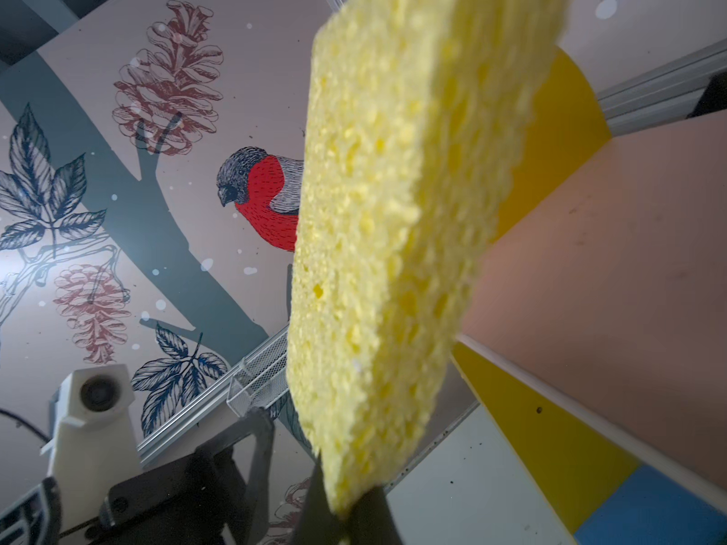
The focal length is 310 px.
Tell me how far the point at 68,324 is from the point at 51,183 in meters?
0.221

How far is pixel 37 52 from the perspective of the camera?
43.8cm

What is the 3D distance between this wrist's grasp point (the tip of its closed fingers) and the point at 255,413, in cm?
10.0

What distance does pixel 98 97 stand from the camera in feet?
1.534

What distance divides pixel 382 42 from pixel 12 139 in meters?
0.692

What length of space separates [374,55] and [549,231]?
7.43 inches

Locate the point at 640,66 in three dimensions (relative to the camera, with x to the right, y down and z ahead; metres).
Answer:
(0.260, -0.183, 0.304)

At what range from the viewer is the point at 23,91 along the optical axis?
439 mm

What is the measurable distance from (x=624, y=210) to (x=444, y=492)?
0.548m

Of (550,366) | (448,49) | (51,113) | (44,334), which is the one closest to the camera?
(448,49)

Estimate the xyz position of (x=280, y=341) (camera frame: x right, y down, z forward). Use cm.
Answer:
(-15.5, 11.9, 55.6)

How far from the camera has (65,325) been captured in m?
0.491

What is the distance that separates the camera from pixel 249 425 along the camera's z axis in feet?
0.576

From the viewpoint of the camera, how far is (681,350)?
0.107 m

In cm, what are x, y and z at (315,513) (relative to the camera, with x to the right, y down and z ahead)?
(-1.0, 4.7, 6.3)

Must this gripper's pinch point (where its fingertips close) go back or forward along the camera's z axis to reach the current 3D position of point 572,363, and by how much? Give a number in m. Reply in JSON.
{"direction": "forward", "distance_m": 0.032}

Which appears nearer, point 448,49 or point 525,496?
point 448,49

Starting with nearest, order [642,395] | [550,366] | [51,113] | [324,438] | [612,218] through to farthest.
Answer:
1. [324,438]
2. [642,395]
3. [550,366]
4. [612,218]
5. [51,113]

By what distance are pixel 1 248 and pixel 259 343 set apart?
0.433 metres

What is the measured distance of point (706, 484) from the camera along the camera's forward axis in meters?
0.083

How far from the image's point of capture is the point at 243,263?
0.562m

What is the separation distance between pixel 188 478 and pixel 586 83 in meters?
0.385

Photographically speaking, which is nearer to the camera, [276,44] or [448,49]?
[448,49]

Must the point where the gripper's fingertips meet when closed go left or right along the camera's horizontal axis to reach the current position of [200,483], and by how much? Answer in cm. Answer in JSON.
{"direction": "left", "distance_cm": 10.0}

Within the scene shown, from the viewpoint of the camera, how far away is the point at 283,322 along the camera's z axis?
595 millimetres

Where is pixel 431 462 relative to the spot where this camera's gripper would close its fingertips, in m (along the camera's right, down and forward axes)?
(0.139, 0.300, 0.523)

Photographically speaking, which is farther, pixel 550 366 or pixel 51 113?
pixel 51 113
